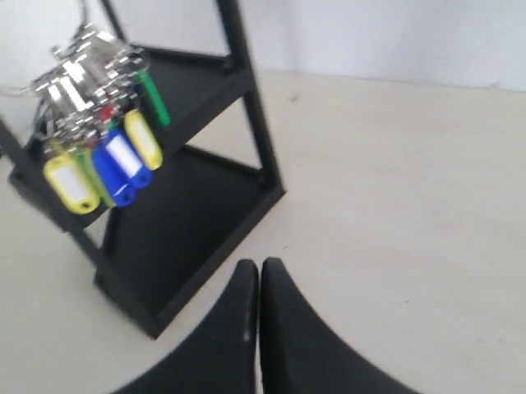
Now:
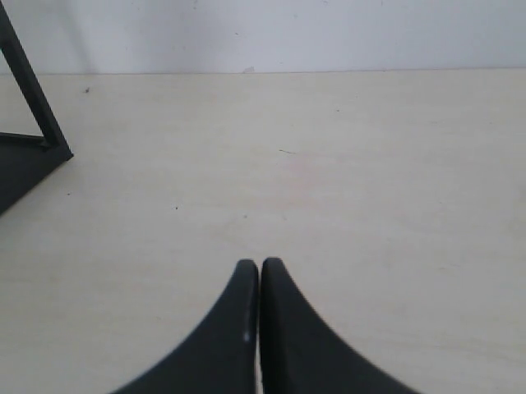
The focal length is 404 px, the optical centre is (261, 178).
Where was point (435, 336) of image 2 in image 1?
out of view
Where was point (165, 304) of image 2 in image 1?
out of view
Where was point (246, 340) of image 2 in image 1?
on the gripper
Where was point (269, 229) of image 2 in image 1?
out of view
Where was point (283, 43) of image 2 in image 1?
out of view
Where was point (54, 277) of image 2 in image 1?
hidden
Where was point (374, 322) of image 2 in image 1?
out of view
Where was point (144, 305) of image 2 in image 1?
out of view
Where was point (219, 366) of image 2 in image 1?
on the gripper
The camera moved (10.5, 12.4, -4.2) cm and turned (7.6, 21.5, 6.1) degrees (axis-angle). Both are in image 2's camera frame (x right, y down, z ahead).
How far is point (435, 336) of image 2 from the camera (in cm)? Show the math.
In image 1: out of view, so can't triangulate
Depth by eye ≈ 28.0 cm
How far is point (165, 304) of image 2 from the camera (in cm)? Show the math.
In image 1: out of view, so can't triangulate
Depth by eye ≈ 32.8 cm
